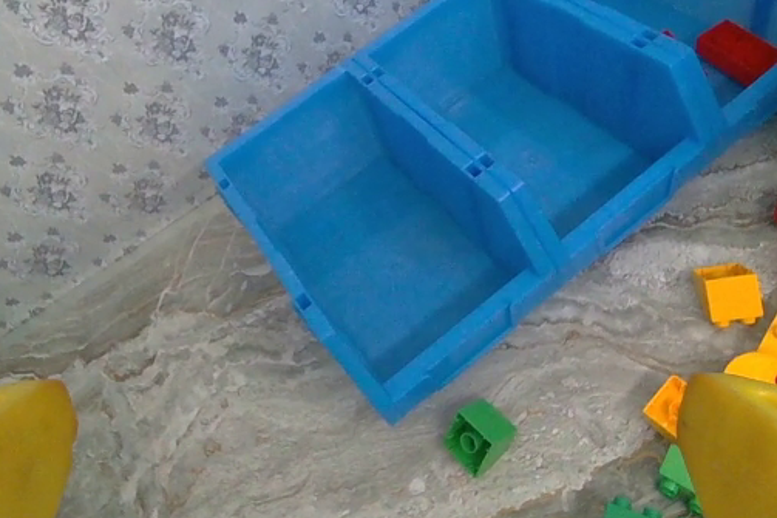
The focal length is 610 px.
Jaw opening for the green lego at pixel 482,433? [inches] 1.7
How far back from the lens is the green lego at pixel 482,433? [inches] 15.2
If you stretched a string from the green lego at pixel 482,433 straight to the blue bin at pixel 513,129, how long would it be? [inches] 10.9
